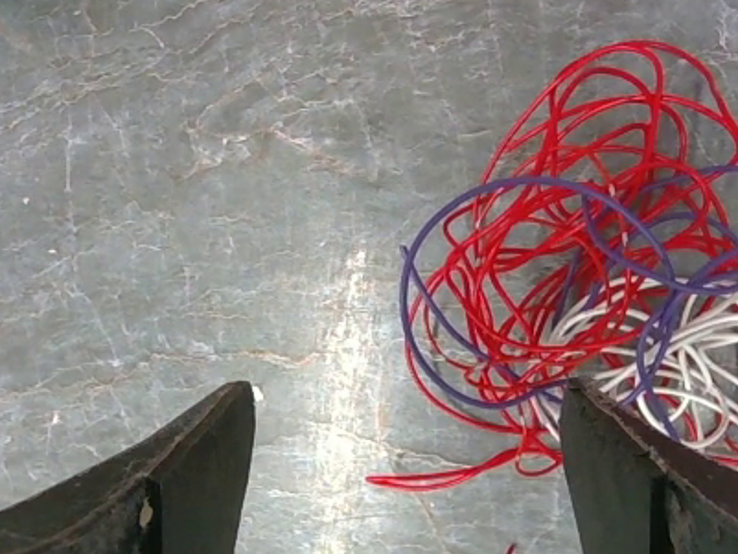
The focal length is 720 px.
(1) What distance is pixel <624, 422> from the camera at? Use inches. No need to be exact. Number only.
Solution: 4
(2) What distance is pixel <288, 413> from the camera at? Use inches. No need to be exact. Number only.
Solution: 11
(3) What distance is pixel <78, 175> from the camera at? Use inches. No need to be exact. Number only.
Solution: 12
